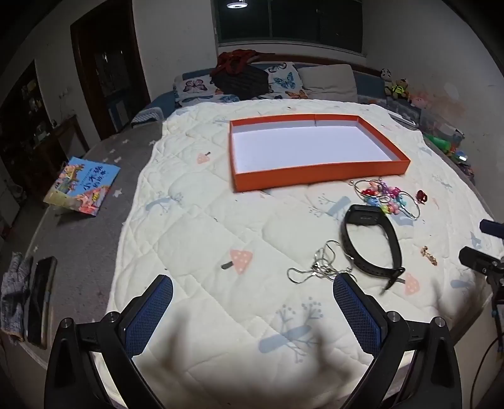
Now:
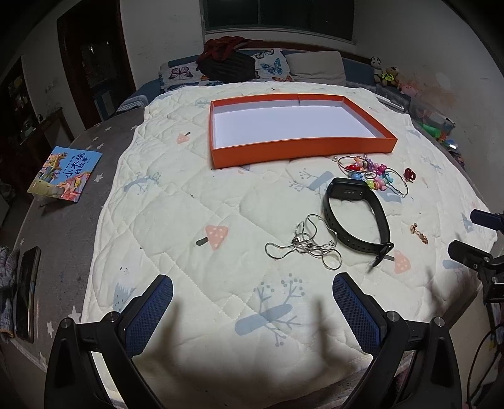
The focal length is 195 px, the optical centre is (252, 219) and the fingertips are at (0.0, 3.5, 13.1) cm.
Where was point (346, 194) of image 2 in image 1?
[362, 220]
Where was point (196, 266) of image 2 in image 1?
[221, 289]
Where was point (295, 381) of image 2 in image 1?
[311, 395]
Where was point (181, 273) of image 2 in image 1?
[207, 296]
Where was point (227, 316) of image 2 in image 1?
[251, 336]
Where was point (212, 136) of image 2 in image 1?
[233, 159]
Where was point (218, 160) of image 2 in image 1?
[240, 185]
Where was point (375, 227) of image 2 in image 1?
[388, 252]
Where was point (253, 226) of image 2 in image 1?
[275, 251]
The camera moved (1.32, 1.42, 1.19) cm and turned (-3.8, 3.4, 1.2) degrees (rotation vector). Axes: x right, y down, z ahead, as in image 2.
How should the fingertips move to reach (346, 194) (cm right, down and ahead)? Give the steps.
In image 1: (362, 220)
Lens distortion: too large to triangulate
Estimated depth ≈ 22.4 cm
Right of the camera ≈ 11.9 cm
Down from the camera ≈ -3.2 cm
Offset = (right, down, depth) − fingertips = (11.9, -3.2, 22.4) − (0.0, 3.5, 13.1) = (11.9, -6.7, 9.3) cm
Between the fingers? no
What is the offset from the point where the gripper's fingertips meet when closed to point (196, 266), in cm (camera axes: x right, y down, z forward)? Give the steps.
In image 1: (221, 289)
Lens distortion: too large to triangulate
Estimated depth ≈ 18.1 cm
Right of the camera ≈ -5.5 cm
Down from the camera ≈ 4.6 cm
Offset = (right, down, depth) − fingertips = (-5.5, 4.6, 18.1) − (0.0, 3.5, 13.1) = (-5.5, 1.1, 5.0) cm
Between the fingers? no
